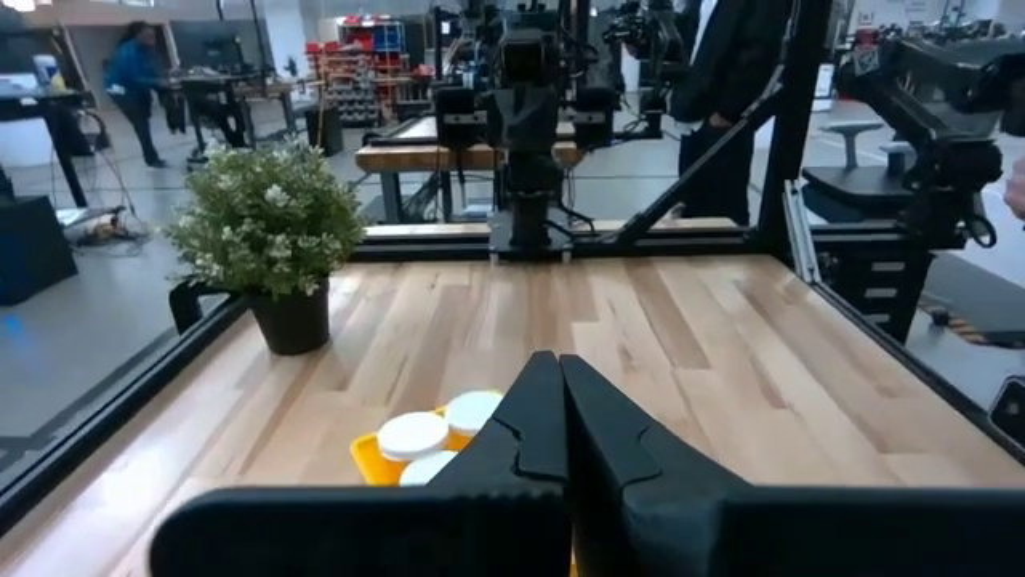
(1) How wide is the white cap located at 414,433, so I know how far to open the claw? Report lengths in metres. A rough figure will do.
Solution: Approximately 0.04 m
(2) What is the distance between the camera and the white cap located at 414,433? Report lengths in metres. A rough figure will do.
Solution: Approximately 0.32 m
